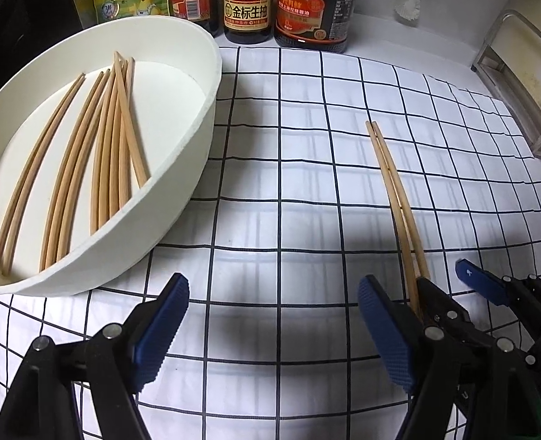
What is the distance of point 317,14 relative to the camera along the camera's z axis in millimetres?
242

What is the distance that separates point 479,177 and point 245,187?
25.3cm

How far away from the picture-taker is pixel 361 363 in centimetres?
15.9

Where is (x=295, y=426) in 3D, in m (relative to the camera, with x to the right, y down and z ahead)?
(0.016, 0.135, 0.138)

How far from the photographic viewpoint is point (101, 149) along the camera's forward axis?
19.0 centimetres

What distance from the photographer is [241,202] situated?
0.20m

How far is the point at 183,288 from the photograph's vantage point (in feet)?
0.36

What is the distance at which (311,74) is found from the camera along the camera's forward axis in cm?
26.5

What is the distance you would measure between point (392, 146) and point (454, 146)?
0.293ft

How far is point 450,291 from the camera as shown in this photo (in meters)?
0.18

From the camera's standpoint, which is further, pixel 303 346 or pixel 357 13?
pixel 357 13

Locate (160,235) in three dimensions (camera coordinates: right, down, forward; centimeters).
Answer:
(-7.0, 1.1, 16.3)

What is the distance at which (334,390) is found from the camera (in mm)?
150

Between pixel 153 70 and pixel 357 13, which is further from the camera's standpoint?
pixel 357 13

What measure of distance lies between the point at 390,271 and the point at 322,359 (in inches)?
3.22

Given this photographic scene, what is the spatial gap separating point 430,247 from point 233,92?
0.24 metres

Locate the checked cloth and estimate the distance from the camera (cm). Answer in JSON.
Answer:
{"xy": [297, 157], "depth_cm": 22.5}

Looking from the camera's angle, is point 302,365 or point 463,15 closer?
point 302,365
